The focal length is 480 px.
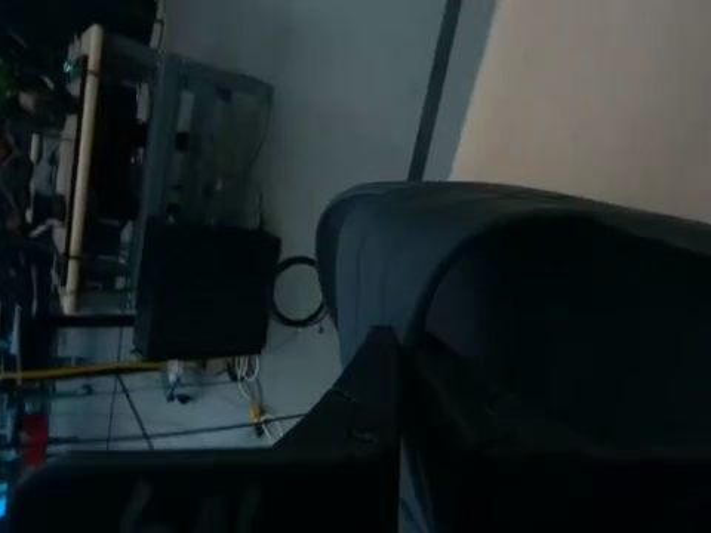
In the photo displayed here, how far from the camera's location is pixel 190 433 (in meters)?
2.875

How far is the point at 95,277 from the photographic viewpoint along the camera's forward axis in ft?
7.523

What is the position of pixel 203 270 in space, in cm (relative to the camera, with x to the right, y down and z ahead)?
(-64.0, 1.6, 202.6)

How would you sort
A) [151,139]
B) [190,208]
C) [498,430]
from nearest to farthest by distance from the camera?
1. [498,430]
2. [151,139]
3. [190,208]

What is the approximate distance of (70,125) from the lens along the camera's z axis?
212.1 cm

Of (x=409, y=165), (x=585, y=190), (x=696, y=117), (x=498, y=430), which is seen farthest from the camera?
(x=409, y=165)

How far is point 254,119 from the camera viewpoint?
2447mm

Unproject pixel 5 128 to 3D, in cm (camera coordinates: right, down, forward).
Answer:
(-185.8, -73.4, 253.8)

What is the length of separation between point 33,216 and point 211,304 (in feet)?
3.628

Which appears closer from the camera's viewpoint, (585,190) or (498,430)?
(498,430)

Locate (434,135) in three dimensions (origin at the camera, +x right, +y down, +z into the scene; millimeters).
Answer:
(251, -414, 1518)

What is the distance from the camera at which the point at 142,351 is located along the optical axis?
6.401ft

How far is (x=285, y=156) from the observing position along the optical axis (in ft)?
7.233

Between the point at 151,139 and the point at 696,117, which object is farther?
the point at 151,139

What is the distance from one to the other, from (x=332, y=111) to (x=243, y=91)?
0.697m

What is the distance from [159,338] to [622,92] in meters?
1.971

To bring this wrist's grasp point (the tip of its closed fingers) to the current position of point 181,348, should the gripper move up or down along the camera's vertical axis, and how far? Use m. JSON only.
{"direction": "down", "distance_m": 0.327}

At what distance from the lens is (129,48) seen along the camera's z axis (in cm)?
202.9

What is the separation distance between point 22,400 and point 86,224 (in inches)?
44.75

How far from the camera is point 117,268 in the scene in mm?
2378

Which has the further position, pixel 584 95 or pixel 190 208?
pixel 190 208

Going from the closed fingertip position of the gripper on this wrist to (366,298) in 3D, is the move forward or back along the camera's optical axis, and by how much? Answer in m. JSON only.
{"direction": "forward", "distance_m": 0.024}

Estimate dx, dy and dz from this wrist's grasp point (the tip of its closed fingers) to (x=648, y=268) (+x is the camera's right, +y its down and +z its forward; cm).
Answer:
(10.6, -1.9, 8.0)

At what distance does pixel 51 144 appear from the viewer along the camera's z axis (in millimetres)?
2247

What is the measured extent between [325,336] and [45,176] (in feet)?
5.229

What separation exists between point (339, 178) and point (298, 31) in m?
0.807

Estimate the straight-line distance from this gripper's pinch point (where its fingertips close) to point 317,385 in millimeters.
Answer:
1873
